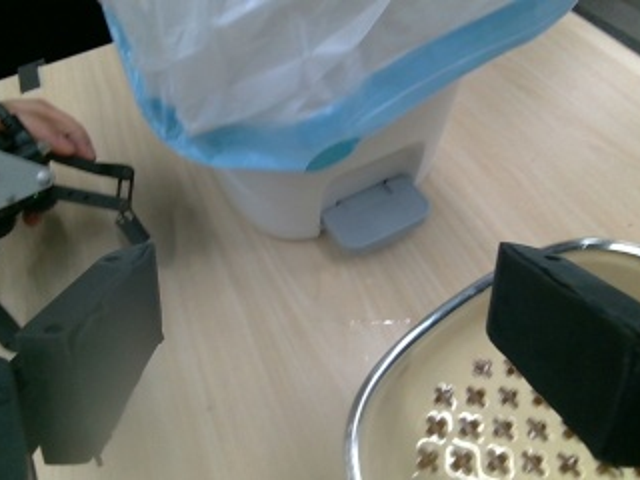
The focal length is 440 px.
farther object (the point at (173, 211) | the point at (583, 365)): The point at (173, 211)
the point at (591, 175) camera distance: 0.343 m
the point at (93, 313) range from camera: 0.067 m
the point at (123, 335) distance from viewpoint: 0.078 m
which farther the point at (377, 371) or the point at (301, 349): The point at (301, 349)
